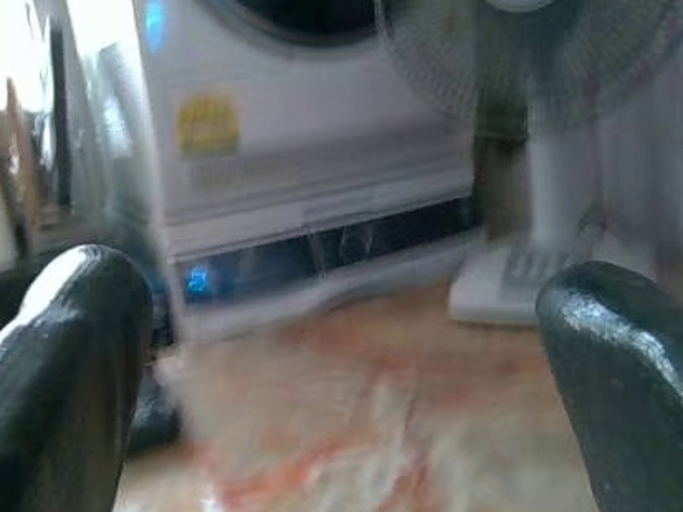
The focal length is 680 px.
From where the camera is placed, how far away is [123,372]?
8.1cm

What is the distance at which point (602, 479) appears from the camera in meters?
0.09

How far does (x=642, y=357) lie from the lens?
0.08 m

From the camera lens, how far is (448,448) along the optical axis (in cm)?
53.6

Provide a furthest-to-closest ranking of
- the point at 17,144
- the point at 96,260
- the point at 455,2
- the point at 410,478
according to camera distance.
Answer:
1. the point at 17,144
2. the point at 455,2
3. the point at 410,478
4. the point at 96,260

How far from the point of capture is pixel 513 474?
49.4 cm

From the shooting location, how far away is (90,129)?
3.347 ft

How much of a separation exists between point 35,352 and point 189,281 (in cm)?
83.9

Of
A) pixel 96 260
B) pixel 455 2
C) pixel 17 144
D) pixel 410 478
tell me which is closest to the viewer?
pixel 96 260

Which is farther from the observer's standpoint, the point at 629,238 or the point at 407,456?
the point at 629,238

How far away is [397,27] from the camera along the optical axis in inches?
32.48

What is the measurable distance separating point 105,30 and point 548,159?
60.2cm

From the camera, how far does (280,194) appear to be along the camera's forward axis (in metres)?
0.91

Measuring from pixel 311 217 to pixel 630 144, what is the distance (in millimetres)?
437

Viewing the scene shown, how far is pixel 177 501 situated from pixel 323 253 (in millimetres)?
500

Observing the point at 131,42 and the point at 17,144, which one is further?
the point at 17,144

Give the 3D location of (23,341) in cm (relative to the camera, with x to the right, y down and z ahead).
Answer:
(-3.6, 1.0, 7.3)

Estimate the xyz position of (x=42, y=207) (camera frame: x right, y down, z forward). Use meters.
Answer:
(-0.457, -0.075, 0.997)

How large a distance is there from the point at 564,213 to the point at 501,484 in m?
0.47

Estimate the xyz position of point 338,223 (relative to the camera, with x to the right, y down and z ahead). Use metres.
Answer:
(-0.005, -0.046, 0.948)

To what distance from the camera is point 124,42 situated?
82.8 centimetres

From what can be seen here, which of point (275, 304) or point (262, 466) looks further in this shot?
point (275, 304)

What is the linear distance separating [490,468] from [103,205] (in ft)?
2.51
